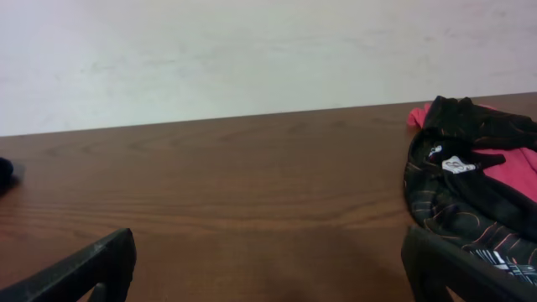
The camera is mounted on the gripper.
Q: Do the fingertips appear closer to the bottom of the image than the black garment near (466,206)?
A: Yes.
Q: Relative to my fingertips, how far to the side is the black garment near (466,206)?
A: Just about 21.0 cm to the right.
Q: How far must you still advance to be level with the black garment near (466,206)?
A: Approximately 16.3 cm.
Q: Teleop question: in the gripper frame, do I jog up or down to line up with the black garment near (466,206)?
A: Shift down.
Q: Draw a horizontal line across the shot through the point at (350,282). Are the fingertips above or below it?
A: In the shot, the fingertips are above the point at (350,282).
